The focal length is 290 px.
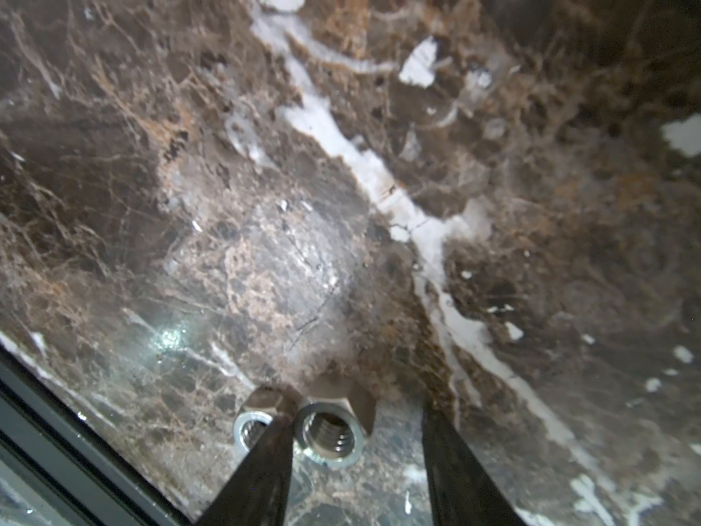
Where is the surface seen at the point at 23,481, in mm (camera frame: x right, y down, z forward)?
(-168, 105, 158)

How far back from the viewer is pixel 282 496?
8.4 cm

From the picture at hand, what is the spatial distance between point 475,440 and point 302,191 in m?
0.092

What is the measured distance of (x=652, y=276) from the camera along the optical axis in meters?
0.073

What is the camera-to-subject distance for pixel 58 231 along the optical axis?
0.115m

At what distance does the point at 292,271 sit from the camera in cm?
9.6

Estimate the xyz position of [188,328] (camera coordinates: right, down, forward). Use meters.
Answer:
(-0.060, 0.023, 0.112)

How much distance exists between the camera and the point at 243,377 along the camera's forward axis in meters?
0.112

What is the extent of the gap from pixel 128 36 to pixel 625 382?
17.1 cm

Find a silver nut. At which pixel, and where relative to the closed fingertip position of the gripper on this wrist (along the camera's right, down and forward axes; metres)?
(330, 439), offset (-0.008, 0.005, 0.004)

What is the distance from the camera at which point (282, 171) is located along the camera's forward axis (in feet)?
0.291

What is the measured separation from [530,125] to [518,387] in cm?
6.9

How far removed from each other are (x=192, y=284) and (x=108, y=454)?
0.101 metres

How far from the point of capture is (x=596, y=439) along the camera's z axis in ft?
0.284

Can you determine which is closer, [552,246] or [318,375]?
[552,246]

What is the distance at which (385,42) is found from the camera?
0.243 feet

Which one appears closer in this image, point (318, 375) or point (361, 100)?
point (361, 100)

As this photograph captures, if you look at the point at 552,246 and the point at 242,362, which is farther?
the point at 242,362
